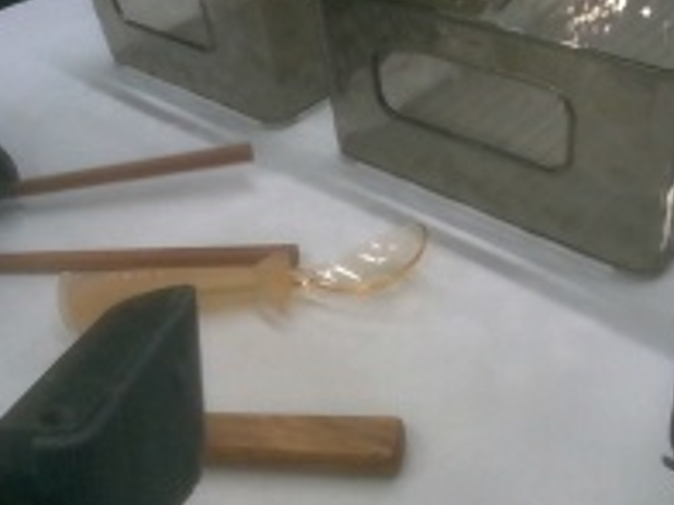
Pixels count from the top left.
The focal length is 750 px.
What's the straight distance from the amber plastic spoon at pixel (218, 283) over to the spot at pixel (593, 15)?
(a) 0.264 meters
(b) 0.553 meters
(c) 1.157 meters
(d) 0.126 meters
a

What's the camera's distance to the amber plastic spoon at pixel (218, 283)?
(a) 0.266 meters
(b) 0.160 meters
a

Give the depth of the spot at pixel (125, 420) relative to the camera.
(a) 0.334 meters
(b) 0.072 meters
(c) 0.720 meters
(d) 0.155 meters
b

In terms of distance to the camera, which is greater: the spot at pixel (593, 15) or the spot at pixel (558, 362)?
(a) the spot at pixel (593, 15)
(b) the spot at pixel (558, 362)
a

depth of the spot at pixel (139, 80)
(a) 0.414 meters
(b) 0.870 meters
a

